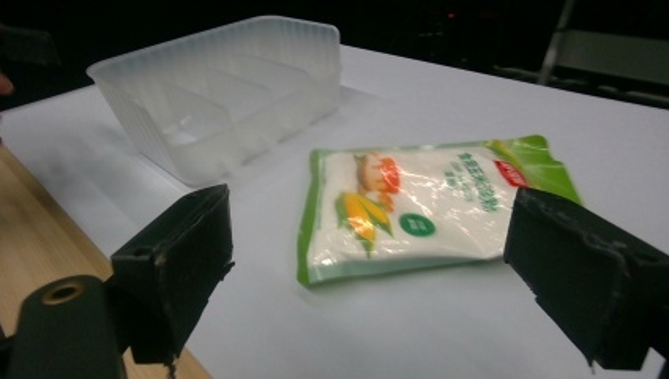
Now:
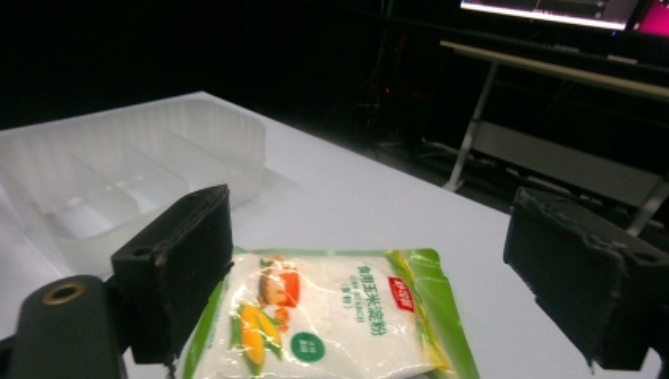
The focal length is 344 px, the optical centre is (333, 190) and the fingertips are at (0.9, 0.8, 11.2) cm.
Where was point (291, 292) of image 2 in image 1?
[391, 180]
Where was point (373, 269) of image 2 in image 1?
[474, 155]
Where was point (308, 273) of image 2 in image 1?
[406, 163]
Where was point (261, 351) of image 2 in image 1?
[370, 229]
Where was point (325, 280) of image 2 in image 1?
[425, 167]
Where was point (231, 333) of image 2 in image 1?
[337, 216]
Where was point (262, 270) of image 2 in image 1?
[358, 164]
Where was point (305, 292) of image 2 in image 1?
[406, 179]
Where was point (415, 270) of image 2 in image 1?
[522, 159]
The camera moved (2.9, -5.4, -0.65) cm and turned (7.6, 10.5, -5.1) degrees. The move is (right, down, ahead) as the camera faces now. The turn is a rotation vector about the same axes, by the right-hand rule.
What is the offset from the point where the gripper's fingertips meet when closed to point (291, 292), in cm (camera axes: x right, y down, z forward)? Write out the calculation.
Match in image 1: (391, 180)
Lens distortion: small
Corrected for the turn = (391, 180) rotated by (-7.6, -10.5, 5.1) degrees = (326, 228)
Parallax in y = 228 - 292 = -64 px
Pixels from centre = 228 - 190 = 38 px
Depth = (focal length × move down - pixels from centre × move ahead) / parallax = (344 × (-5.4) - 38 × (-0.65)) / (-64) = (-1857.6 - (-24.7)) / (-64) = -1832.9 / (-64) = 28.6 cm
Right of the camera = (x - centre x) × depth / focal length = (291 - 333) × 28.6 / 344 = -3.5 cm
Down from the camera = (y - centre y) × depth / focal length = (292 - 190) × 28.6 / 344 = 8.5 cm
From the fingertips = (right, down, depth) - fingertips = (-3.5, 8.5, 28.6) - (0.9, 0.8, 11.2) = (-4.4, 7.7, 17.4) cm
Between the fingers? no
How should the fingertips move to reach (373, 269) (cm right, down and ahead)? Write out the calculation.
Match in image 1: (474, 155)
Lens distortion: small
Corrected for the turn = (474, 155) rotated by (-7.6, -10.5, 5.1) degrees = (405, 211)
Parallax in y = 211 - 269 = -58 px
Pixels from centre = 211 - 190 = 21 px
Depth = (focal length × move down - pixels from centre × move ahead) / parallax = (344 × (-5.4) - 21 × (-0.65)) / (-58) = (-1857.6 - (-13.65)) / (-58) = -1843.95 / (-58) = 31.8 cm
Right of the camera = (x - centre x) × depth / focal length = (373 - 333) × 31.8 / 344 = 3.7 cm
Down from the camera = (y - centre y) × depth / focal length = (269 - 190) × 31.8 / 344 = 7.3 cm
From the fingertips = (right, down, depth) - fingertips = (3.7, 7.3, 31.8) - (0.9, 0.8, 11.2) = (2.8, 6.5, 20.6) cm
Between the fingers? no
